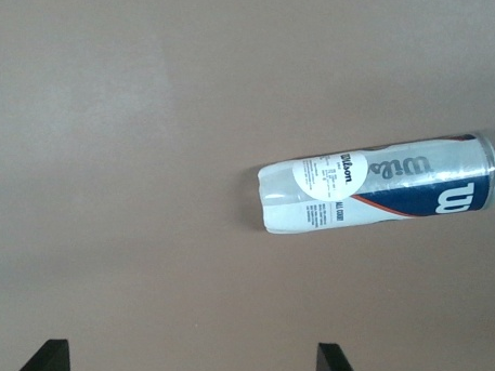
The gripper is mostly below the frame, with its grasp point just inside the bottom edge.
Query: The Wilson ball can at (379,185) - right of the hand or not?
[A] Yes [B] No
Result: [A]
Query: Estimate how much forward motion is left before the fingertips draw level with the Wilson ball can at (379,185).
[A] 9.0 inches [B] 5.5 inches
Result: [A]
